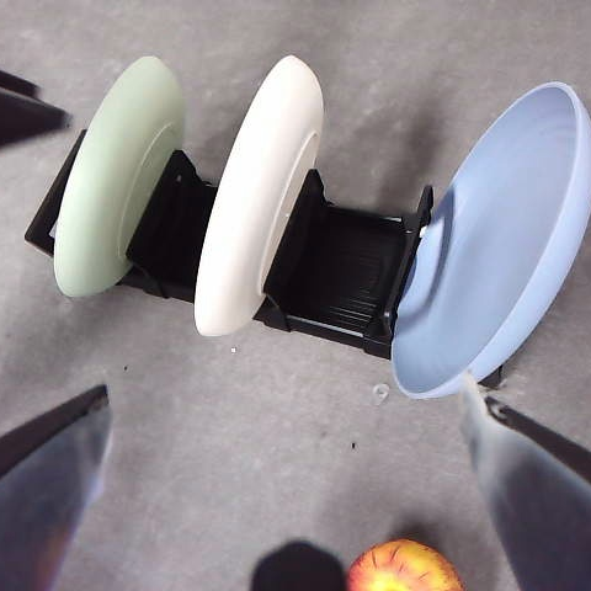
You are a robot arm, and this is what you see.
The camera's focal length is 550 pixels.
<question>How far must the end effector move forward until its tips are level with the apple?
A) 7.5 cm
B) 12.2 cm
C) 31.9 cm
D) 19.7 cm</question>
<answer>B</answer>
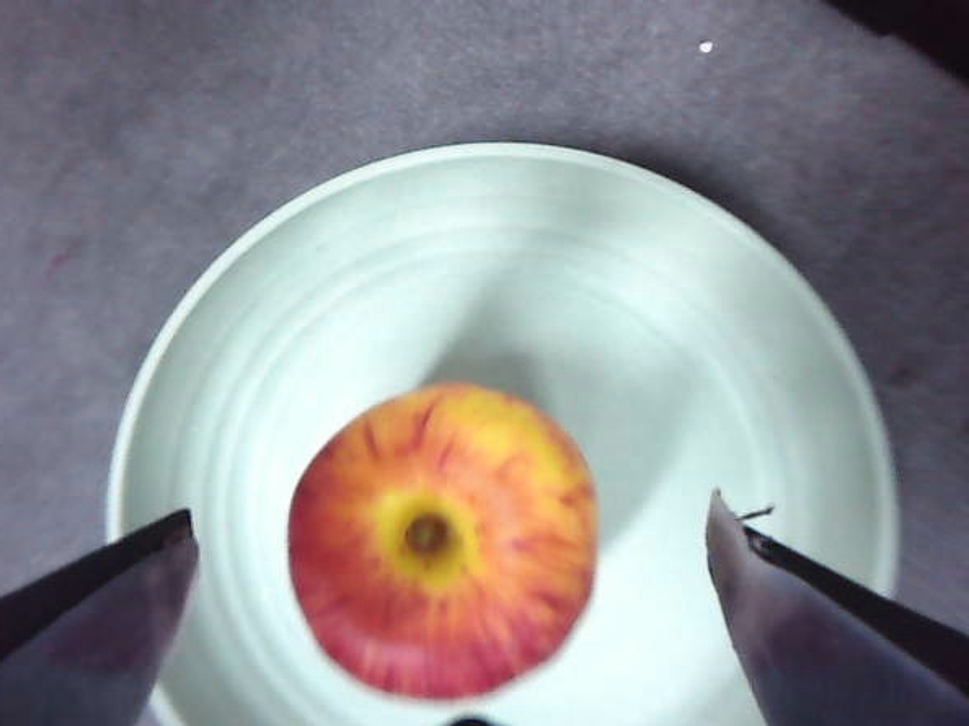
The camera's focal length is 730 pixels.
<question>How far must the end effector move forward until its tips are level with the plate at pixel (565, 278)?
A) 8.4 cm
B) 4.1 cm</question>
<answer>A</answer>
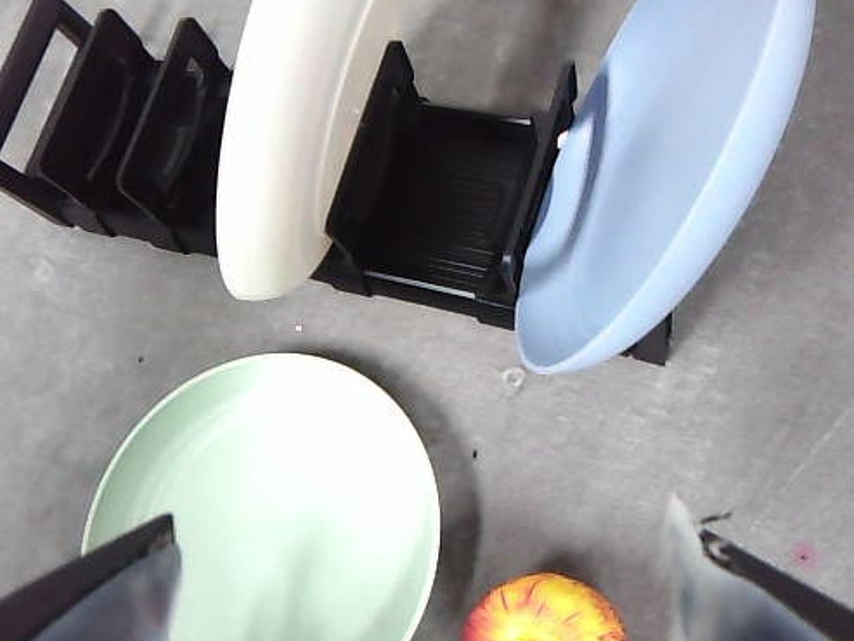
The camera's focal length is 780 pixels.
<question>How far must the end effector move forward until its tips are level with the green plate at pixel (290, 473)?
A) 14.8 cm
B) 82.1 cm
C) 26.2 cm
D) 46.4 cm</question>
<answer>C</answer>
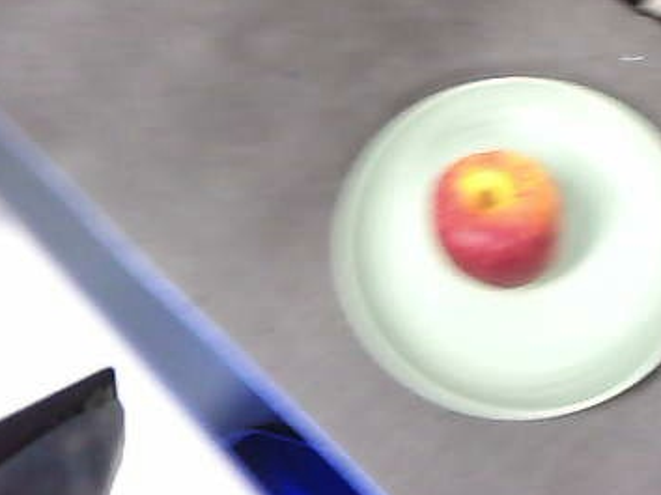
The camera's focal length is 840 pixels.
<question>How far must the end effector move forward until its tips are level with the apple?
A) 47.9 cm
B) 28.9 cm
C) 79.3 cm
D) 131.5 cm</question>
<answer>B</answer>
